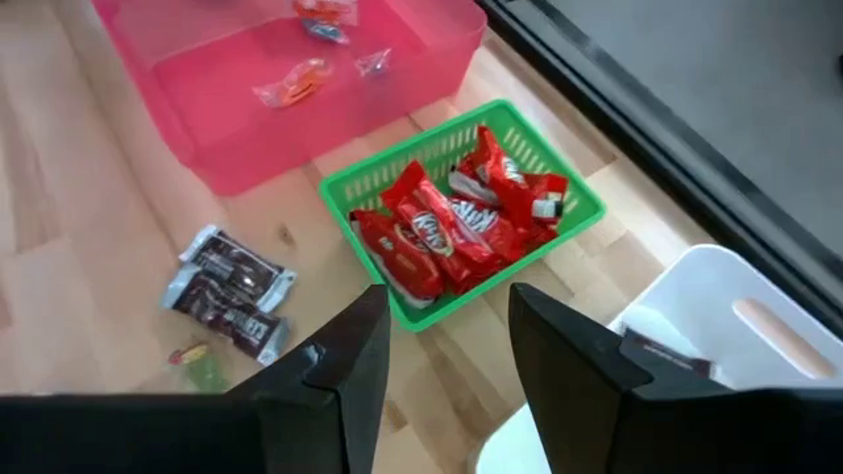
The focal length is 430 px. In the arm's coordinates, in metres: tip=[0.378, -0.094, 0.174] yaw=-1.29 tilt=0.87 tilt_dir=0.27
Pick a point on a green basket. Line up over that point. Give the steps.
Green basket: at (578, 210)
Going straight down, the gripper lands at: (430, 404)
Offset right in the picture ≈ 0.097 m
Offset up in the picture ≈ 0.116 m
Picture right, in the arm's axes = (cos(yaw), sin(yaw)) = (cos(-1.29), sin(-1.29)) = (0.277, -0.961)
Picture up, in the arm's axes = (-sin(yaw), cos(yaw)) = (0.961, 0.277)
Move = offset right × picture right + offset up × picture up = 0.097 × (0.277, -0.961) + 0.116 × (0.961, 0.277) = (0.138, -0.061) m
Goal = tip + move = (0.378, -0.094) + (0.138, -0.061) = (0.516, -0.155) m
Distance to move = √(0.138² + (-0.061)²) = 0.151 m
Lined up before moving (within 0.02 m)? 0.151 ≥ 0.02, so no
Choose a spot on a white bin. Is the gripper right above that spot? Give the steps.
White bin: at (738, 316)
Going straight down, the gripper lands at: (430, 404)
Offset right in the picture ≈ 0.181 m
Offset up in the picture ≈ 0.044 m
Picture right, in the arm's axes = (cos(yaw), sin(yaw)) = (cos(-1.29), sin(-1.29)) = (0.277, -0.961)
Picture up, in the arm's axes = (-sin(yaw), cos(yaw)) = (0.961, 0.277)
Move = offset right × picture right + offset up × picture up = 0.181 × (0.277, -0.961) + 0.044 × (0.961, 0.277) = (0.092, -0.162) m
Goal = tip + move = (0.378, -0.094) + (0.092, -0.162) = (0.470, -0.256) m
Distance to move = √(0.092² + (-0.162)²) = 0.186 m
Lined up (within 0.02 m)? 0.186 ≥ 0.02, so no
